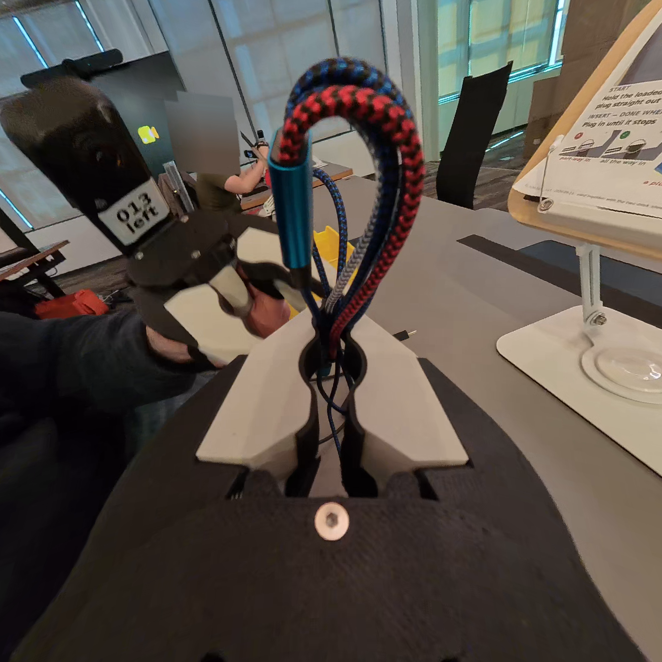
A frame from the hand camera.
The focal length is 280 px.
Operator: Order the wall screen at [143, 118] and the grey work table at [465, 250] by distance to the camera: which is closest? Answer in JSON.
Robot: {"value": "grey work table"}
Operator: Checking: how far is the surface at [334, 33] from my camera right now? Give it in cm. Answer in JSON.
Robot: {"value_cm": 391.9}
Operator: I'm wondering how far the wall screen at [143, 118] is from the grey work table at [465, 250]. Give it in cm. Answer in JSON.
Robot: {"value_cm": 366.5}
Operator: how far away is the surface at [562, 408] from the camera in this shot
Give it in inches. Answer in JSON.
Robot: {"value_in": 11.4}
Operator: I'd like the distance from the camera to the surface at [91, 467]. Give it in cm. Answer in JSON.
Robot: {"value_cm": 31.8}
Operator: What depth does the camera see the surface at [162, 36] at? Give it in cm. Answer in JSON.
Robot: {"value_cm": 354.0}
